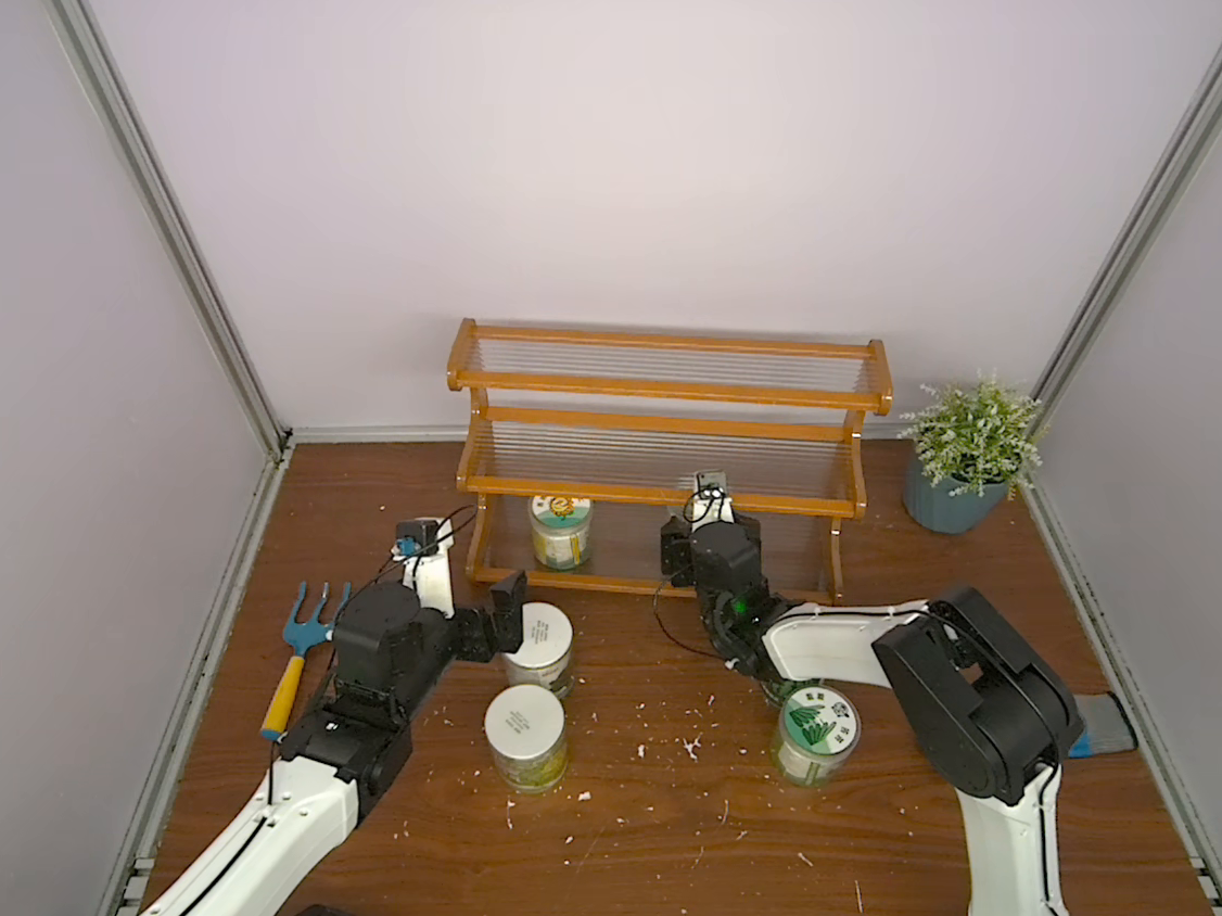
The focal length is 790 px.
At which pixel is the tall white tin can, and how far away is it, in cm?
(524, 724), 82.6 cm
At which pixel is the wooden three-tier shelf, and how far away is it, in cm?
(625, 428), 102.2 cm
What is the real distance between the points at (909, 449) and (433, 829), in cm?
76.8
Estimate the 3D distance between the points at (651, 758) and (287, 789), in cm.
45.7
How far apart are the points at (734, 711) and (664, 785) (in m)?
0.125
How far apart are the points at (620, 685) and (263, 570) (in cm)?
52.8
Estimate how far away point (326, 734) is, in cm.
60.4
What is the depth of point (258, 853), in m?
0.503
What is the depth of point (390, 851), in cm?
84.4
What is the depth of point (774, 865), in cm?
83.3
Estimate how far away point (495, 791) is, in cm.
88.2
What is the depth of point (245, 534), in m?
1.185
